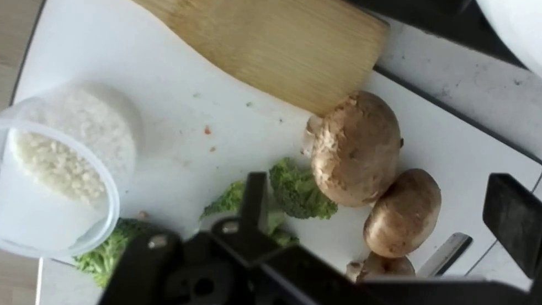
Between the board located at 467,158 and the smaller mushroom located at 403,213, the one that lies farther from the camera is the board.
